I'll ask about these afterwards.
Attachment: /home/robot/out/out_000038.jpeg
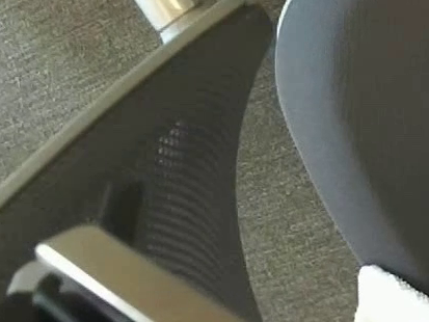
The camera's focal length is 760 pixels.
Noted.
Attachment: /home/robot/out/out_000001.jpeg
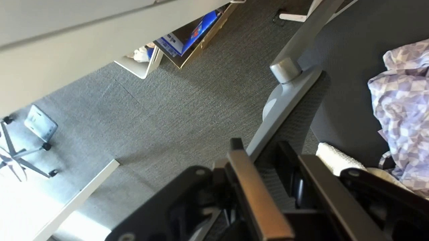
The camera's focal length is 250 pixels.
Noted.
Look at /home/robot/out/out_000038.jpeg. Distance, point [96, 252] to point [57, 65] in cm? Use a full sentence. Point [96, 252] and point [57, 65] are 130.6 cm apart.
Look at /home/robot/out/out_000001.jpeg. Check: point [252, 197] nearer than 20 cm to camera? Yes.
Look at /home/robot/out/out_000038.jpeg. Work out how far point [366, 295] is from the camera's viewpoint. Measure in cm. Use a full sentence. The camera sees point [366, 295] at a depth of 56.6 cm.
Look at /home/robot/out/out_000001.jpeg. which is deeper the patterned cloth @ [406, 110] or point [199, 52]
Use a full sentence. Of the patterned cloth @ [406, 110] and point [199, 52], the one sitting further away is point [199, 52].
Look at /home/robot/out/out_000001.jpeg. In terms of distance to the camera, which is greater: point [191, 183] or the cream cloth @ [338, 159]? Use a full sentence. Ranking point [191, 183] and the cream cloth @ [338, 159] by depth, the farther comes out as the cream cloth @ [338, 159].
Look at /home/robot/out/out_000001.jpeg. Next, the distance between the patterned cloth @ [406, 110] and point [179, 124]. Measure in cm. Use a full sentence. The patterned cloth @ [406, 110] and point [179, 124] sit about 132.5 cm from each other.
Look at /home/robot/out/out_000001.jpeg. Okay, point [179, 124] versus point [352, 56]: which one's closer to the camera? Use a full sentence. Out of point [179, 124] and point [352, 56], closest to the camera is point [352, 56].
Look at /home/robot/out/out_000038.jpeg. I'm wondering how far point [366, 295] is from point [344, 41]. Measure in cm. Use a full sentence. Measured point to point, point [344, 41] and point [366, 295] are 19.8 cm apart.
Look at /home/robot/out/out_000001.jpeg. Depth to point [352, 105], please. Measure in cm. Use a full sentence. Measured from the camera, point [352, 105] is 41.9 cm away.
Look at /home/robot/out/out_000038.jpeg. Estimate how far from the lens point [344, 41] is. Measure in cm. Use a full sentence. Measured from the camera, point [344, 41] is 47.4 cm away.
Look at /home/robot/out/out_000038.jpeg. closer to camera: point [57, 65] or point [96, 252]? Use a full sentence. Between point [57, 65] and point [96, 252], the lens is nearest to point [96, 252].
